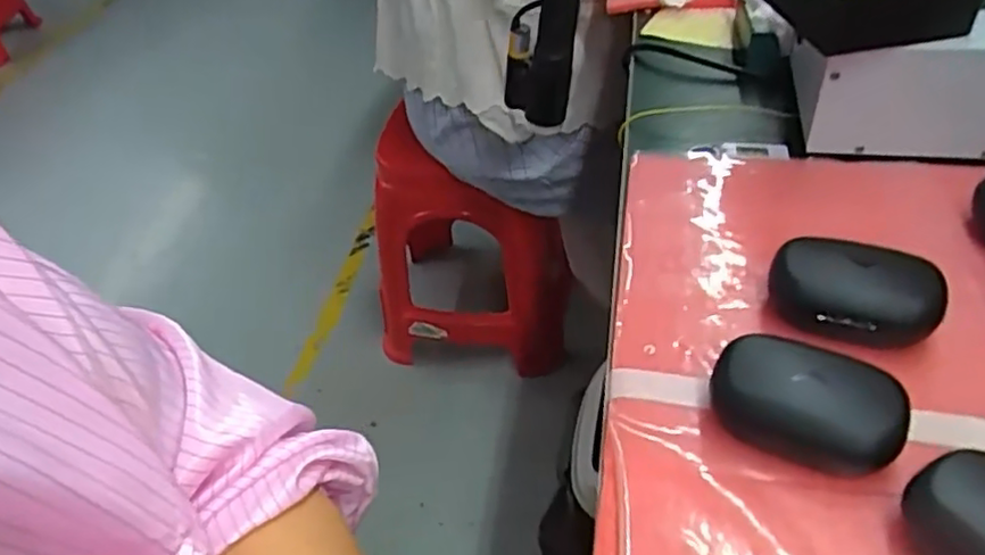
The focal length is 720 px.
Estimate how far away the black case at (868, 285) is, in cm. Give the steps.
Edges: (768, 275), (945, 310)
Physical size ≈ 9.9 cm
Apparent size = sqrt((945 - 768)^2 + (310 - 275)^2) = 180 px
Depth = focal length * physical size / apparent size = 720 * 9.9 / 180 = 39.6 cm
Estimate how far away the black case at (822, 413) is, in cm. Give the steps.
Edges: (711, 374), (907, 439)
Physical size ≈ 9.9 cm
Apparent size = sqrt((907 - 711)^2 + (439 - 374)^2) = 206 px
Depth = focal length * physical size / apparent size = 720 * 9.9 / 206 = 34.6 cm
